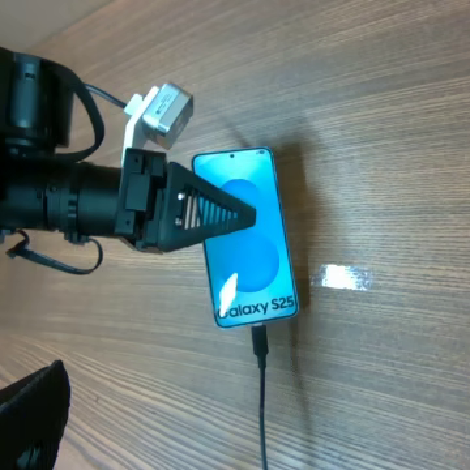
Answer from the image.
Horizontal alignment with the phone requires moving which way, left or right?
left

Distance the end effector must still advance to draw even with the phone in inches?
9 inches

